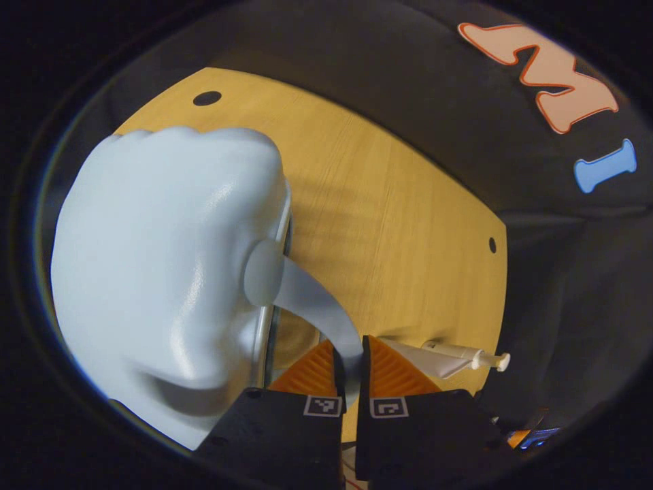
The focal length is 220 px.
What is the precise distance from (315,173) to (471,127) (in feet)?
1.098

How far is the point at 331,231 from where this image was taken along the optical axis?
0.315 m

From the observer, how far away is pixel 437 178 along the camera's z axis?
453 mm

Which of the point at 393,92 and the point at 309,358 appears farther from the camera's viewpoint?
the point at 393,92

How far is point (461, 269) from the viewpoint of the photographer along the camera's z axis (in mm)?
439

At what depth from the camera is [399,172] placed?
0.399 m

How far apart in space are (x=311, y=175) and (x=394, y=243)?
189 millimetres

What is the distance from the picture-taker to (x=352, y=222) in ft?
1.092

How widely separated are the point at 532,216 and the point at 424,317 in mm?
568

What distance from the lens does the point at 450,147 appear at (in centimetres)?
38.9

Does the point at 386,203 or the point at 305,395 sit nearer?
the point at 305,395

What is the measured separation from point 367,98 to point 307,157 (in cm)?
20.2

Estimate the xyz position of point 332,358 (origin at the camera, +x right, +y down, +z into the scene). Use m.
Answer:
(0.001, 0.073, 0.109)

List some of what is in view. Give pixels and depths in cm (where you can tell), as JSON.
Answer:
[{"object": "pale blue hard-shell suitcase", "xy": [161, 272]}, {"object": "white tube", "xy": [460, 355]}, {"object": "wooden table", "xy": [399, 204], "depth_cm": 38.4}]

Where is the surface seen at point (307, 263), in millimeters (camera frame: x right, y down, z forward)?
(-26, 28, 289)

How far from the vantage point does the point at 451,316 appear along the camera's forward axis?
39.9cm

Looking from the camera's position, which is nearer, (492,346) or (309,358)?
(309,358)

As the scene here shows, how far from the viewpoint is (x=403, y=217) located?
381mm
